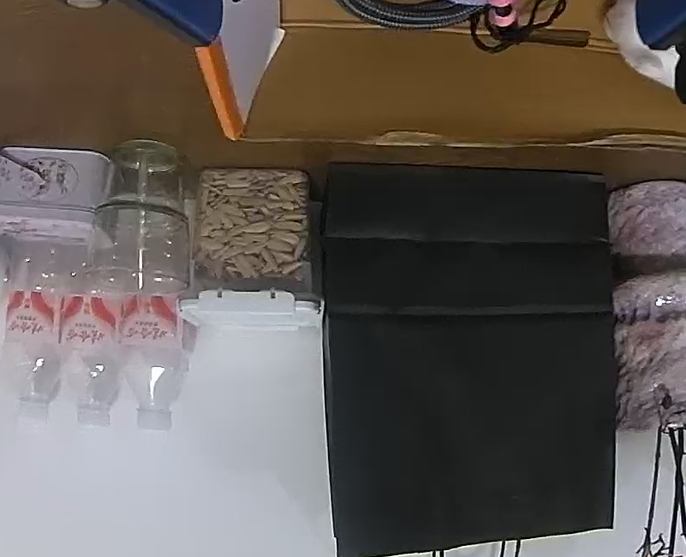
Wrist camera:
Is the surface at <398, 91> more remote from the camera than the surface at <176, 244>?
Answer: No
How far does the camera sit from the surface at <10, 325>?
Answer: Estimated at 55.9 cm.
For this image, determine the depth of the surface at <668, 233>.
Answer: 55.8 cm, roughly.
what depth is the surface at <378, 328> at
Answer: Around 51.7 cm.
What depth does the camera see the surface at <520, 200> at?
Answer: About 54.2 cm.
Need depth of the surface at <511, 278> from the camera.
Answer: Roughly 53.4 cm from the viewpoint.
